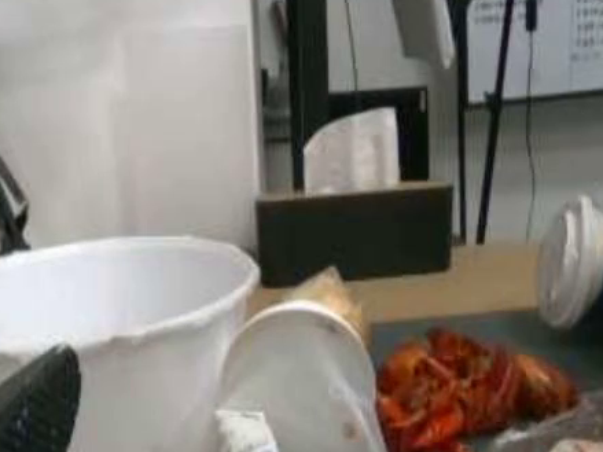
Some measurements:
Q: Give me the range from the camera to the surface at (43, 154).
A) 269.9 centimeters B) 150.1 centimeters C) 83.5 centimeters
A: C) 83.5 centimeters
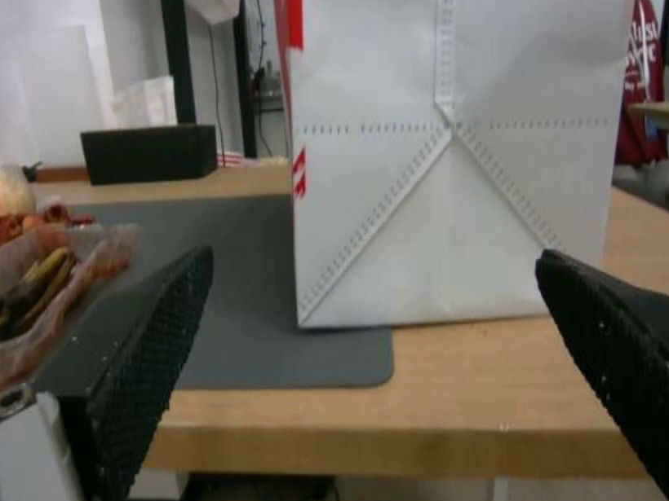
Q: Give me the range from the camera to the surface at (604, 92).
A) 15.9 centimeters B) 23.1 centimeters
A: B) 23.1 centimeters
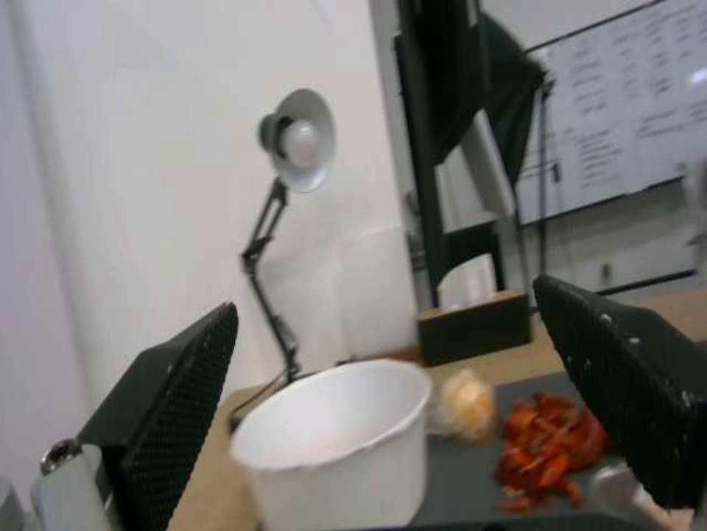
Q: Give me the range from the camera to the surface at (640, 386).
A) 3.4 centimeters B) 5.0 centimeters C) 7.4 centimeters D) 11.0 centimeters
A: C) 7.4 centimeters
